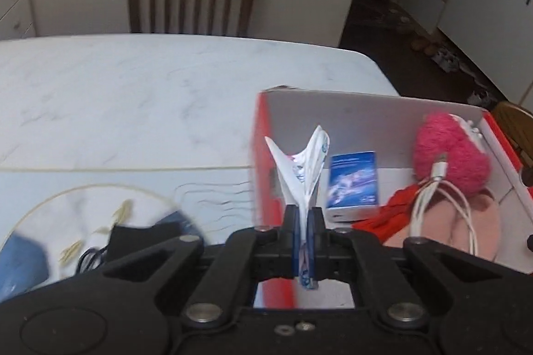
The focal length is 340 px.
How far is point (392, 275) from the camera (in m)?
0.075
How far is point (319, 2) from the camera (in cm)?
128.7
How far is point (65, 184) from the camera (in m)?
0.301
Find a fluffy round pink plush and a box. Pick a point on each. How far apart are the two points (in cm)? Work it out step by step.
Fluffy round pink plush: pixel (442, 134), depth ≈ 32.3 cm
Box: pixel (353, 174), depth ≈ 35.5 cm
Gap across the image ≈ 9.6 cm
Depth gap = 35.5 - 32.3 = 3.2 cm
Distance = sqrt(gap across the image^2 + depth gap^2) = sqrt(9.6^2 + 3.2^2) = 10.1 cm
